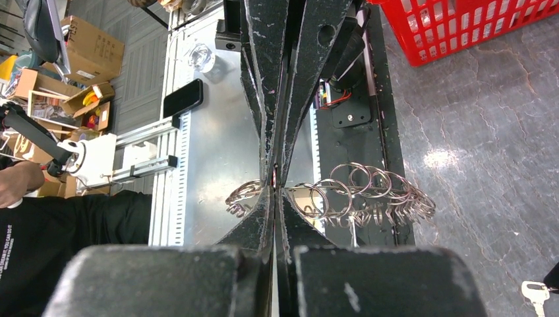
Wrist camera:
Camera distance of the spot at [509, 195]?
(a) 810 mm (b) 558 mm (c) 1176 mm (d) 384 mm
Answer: d
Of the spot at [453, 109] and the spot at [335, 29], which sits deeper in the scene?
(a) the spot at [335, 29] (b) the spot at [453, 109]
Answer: b
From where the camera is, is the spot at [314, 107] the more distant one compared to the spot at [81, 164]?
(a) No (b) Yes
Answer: a
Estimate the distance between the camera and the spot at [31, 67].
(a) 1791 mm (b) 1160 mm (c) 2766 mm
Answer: c
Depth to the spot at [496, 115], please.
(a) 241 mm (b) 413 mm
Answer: b
